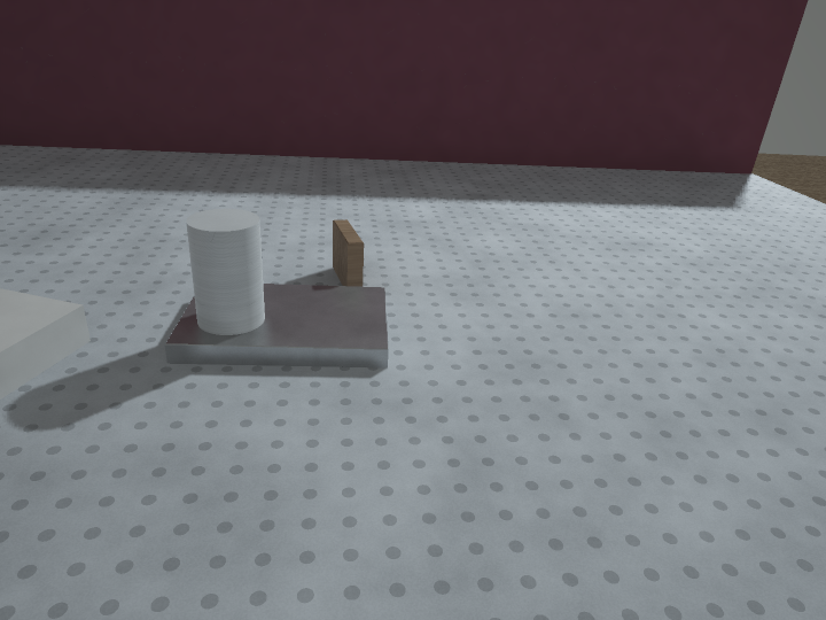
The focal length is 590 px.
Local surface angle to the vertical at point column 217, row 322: 0°
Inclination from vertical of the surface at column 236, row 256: 0°
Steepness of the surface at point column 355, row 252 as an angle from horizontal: 90°
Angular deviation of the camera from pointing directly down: 63°
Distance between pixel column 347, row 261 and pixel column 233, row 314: 0.11m
